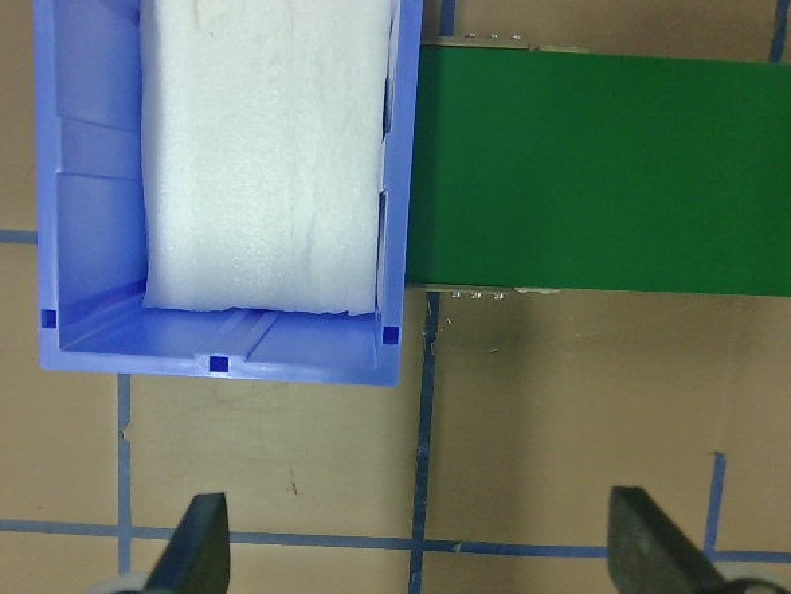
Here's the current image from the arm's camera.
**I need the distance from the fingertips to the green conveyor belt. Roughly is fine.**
296 millimetres

